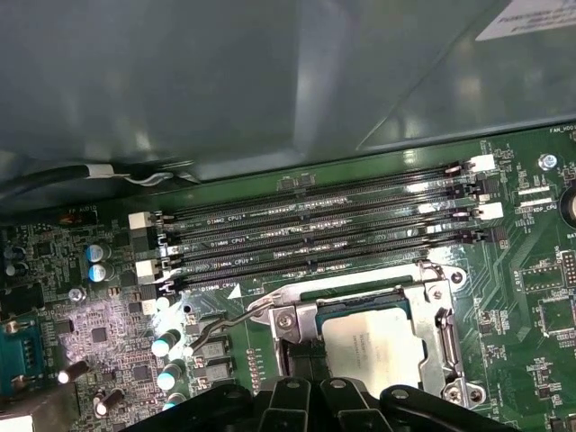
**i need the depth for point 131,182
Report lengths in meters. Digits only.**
0.147

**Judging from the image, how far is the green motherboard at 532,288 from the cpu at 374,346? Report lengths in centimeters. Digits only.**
8.1

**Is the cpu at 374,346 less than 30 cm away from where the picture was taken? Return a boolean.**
True

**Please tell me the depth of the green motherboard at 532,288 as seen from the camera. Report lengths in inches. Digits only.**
6.6

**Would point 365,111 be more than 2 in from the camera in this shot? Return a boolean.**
True

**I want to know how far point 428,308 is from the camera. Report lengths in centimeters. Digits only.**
16.1

